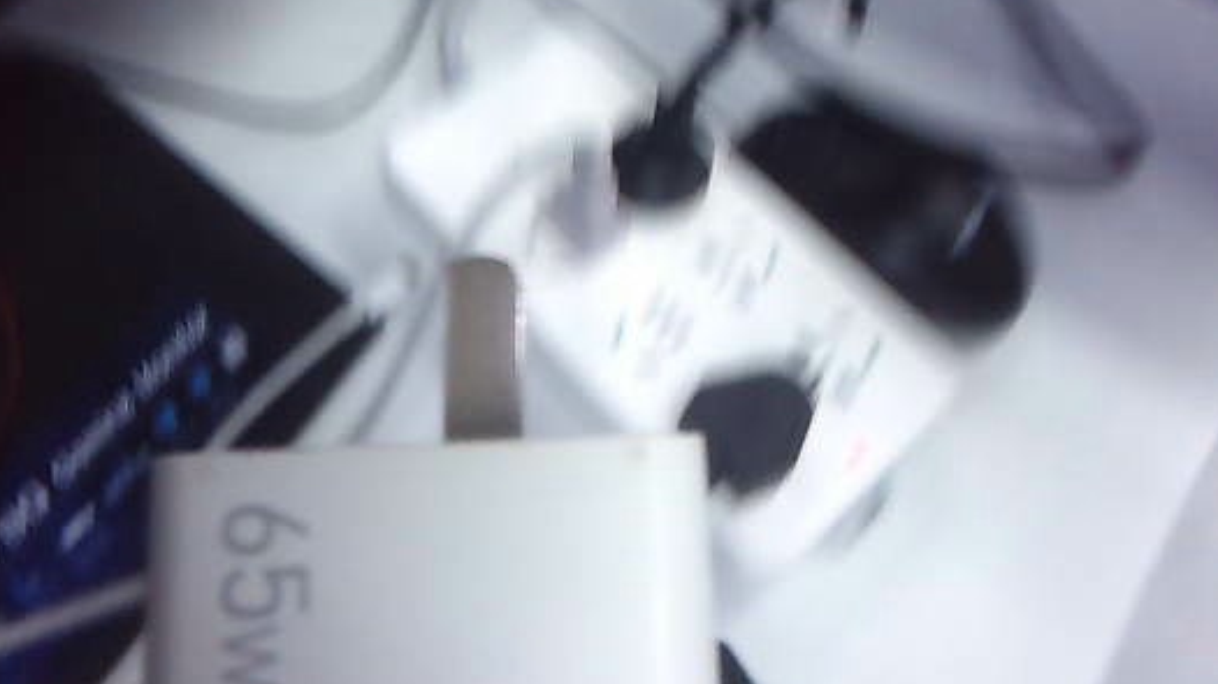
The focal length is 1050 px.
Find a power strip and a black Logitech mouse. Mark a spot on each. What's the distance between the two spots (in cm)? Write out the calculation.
Power strip: at (727, 286), depth ≈ 32.7 cm
Black Logitech mouse: at (919, 207), depth ≈ 33.2 cm
Gap in the image plane ≈ 6.6 cm
Depth gap = 33.2 − 32.7 = 0.5 cm
Total distance = √(gap in the image plane² + depth gap²) = √(6.6² + 0.5²) = 6.6 cm
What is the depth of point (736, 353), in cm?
31.6
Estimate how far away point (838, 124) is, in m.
0.354
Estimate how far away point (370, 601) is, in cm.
7.7
